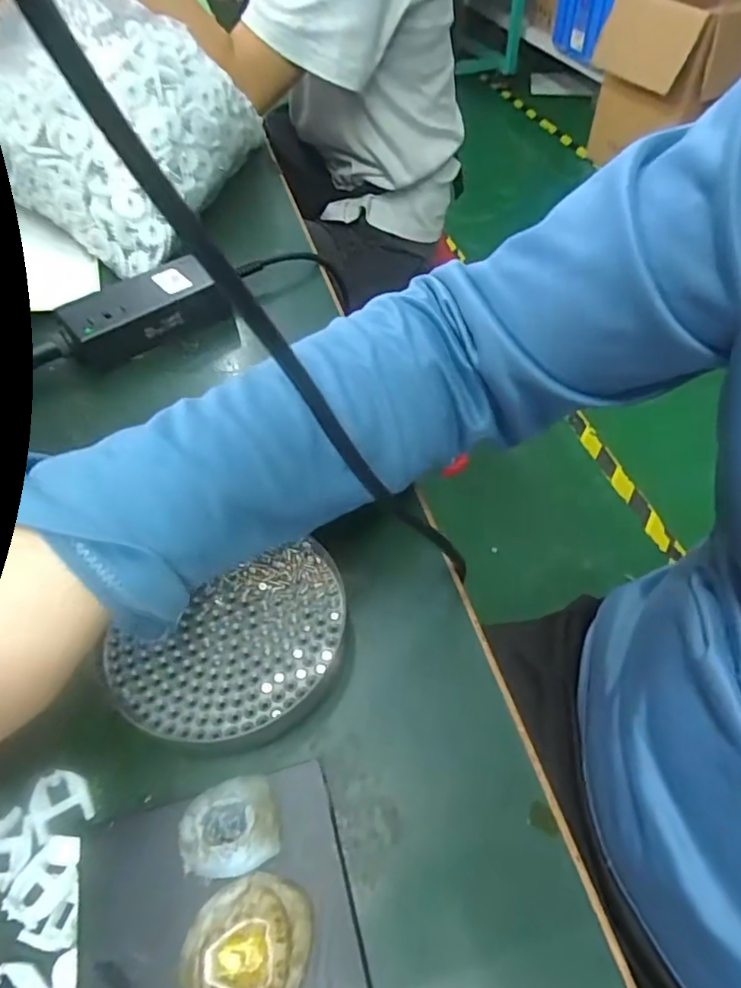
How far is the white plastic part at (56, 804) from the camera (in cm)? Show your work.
Endpoints: (27, 816), (89, 787)
Real size ≈ 2.8 cm
Size in pixels = √((89 - 27)² + (816 - 787)²) = 68 px
Focal length ≈ 580 px
Distance from the camera = focal length · real size / size in pixels = 580 · 2.8 / 68 = 23.9 cm
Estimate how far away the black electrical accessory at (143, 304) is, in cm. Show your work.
Endpoints: (67, 345), (214, 282)
Real size ≈ 11.8 cm
Size in pixels = √((214 - 67)² + (345 - 282)²) = 160 px
Distance from the camera = focal length · real size / size in pixels = 580 · 11.8 / 160 = 42.8 cm
